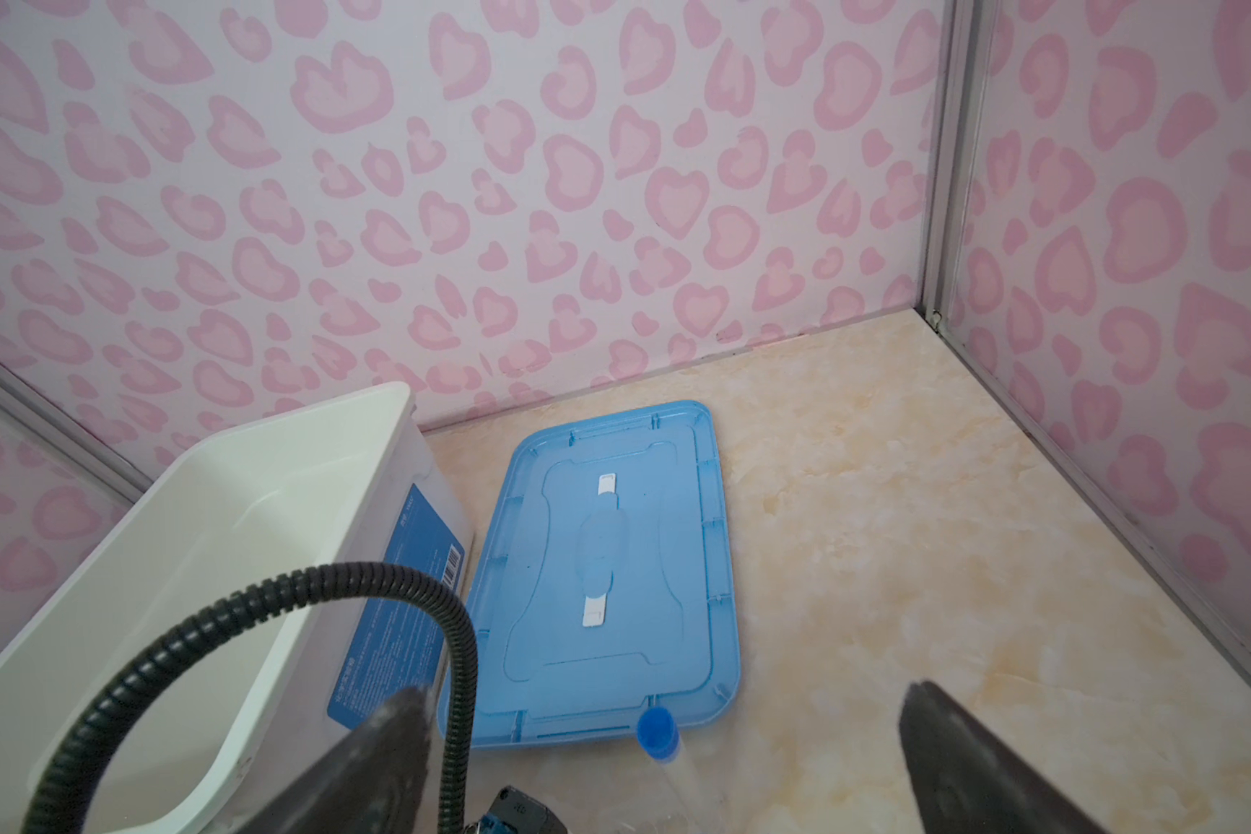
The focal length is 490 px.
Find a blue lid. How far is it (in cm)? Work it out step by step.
Location: (602, 588)
Endpoints: (472, 587), (729, 561)
Apparent size = sqrt((729 - 472)^2 + (587 - 561)^2) = 258 px
Real size: about 24.8 cm
Depth = focal length * real size / apparent size = 490 * 24.8 / 258 = 47.1 cm
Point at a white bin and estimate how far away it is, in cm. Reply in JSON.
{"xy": [284, 494], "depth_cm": 49.2}
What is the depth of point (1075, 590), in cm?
34.6
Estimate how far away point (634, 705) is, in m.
0.361
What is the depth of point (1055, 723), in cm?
29.7
